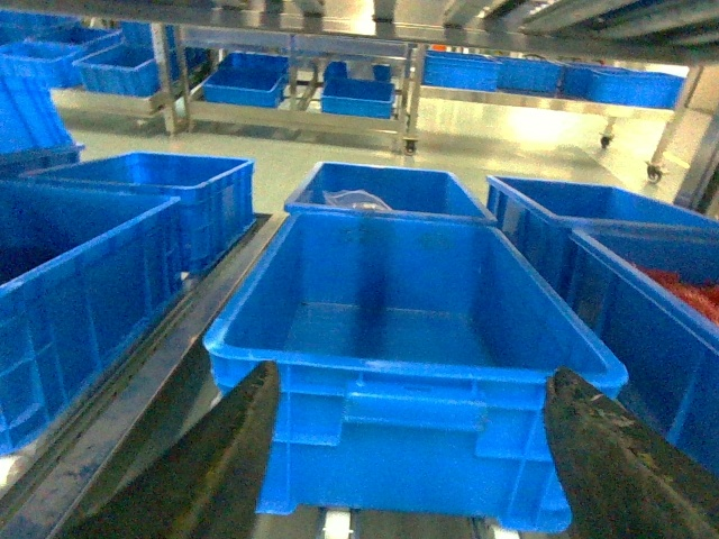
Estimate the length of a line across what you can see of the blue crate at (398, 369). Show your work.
Actual size ~ 29.7 cm
Edges: (211, 357), (622, 385)
Apparent size = sqrt((622 - 211)**2 + (385 - 357)**2) = 412 px
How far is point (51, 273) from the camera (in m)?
0.440
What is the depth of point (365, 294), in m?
0.752
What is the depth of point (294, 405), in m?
0.333
